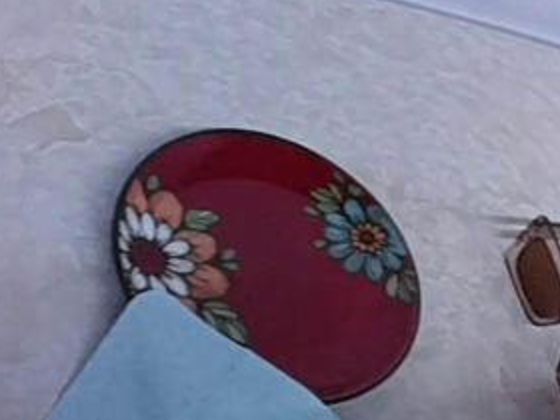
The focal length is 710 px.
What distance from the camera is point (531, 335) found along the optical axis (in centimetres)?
40.0

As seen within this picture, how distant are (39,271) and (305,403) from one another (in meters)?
0.131

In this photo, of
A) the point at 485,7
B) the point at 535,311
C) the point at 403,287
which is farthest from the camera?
the point at 485,7

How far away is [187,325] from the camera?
11.75 inches

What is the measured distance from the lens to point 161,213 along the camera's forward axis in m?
0.341

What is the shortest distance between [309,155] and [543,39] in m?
0.437

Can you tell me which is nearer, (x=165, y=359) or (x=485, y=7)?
(x=165, y=359)

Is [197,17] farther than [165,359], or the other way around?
[197,17]

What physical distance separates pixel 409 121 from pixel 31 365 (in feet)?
1.024

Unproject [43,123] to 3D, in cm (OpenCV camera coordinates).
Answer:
(-12.6, -4.4, 35.8)

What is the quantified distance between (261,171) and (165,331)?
4.80 inches

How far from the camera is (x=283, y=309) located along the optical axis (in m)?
0.338

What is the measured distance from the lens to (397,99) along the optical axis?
0.497 metres

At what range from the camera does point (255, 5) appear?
0.501 metres

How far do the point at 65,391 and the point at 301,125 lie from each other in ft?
0.753

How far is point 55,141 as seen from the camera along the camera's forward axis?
35.5cm

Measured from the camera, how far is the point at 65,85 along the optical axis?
380mm

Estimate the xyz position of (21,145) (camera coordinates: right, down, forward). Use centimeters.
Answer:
(-13.2, -3.2, 34.4)

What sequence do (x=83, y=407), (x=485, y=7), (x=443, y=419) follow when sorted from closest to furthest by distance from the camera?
(x=83, y=407) → (x=443, y=419) → (x=485, y=7)

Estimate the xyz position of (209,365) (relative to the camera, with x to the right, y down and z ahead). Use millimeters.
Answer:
(-30, 64, 289)

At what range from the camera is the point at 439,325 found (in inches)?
14.87

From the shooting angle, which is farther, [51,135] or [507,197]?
[507,197]

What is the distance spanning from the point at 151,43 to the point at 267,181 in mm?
125
